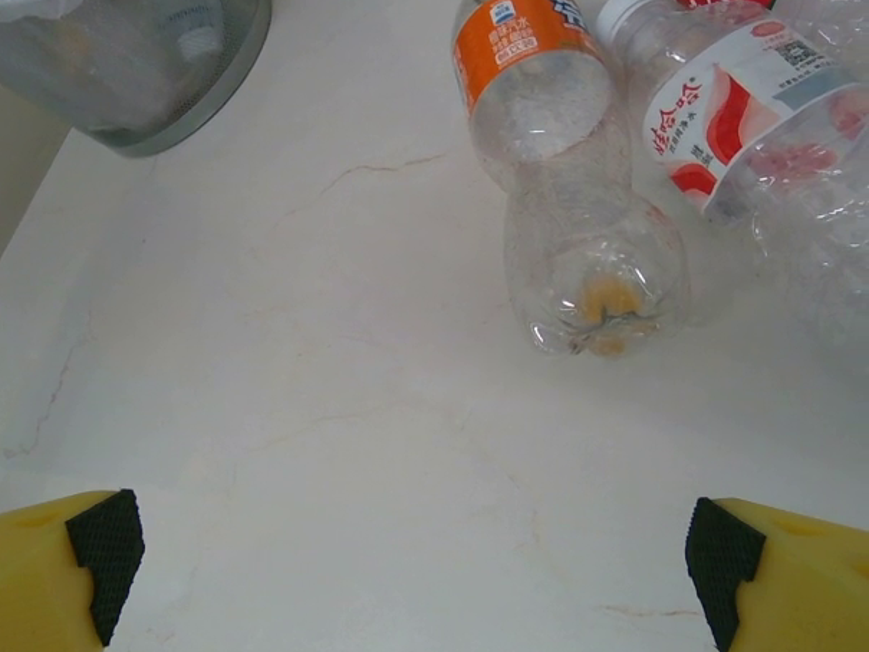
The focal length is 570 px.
If the picture were rotated 90 degrees to the right, would the red-and-white bottle near (733, 106) sit below or above the orange-labelled bottle near (546, 150)?
(1) below
(2) above
Answer: 1
Suppose a sheet of paper hides the photo's left half. Would most of the red-and-white bottle near (733, 106) be hidden?
(1) no
(2) yes
Answer: 1
If the gripper slid straight sideways into the orange-labelled bottle near (546, 150), which side of the orange-labelled bottle near (546, 150), as the camera sees it, would take the hit, left or right?
(1) right
(2) left
Answer: 2
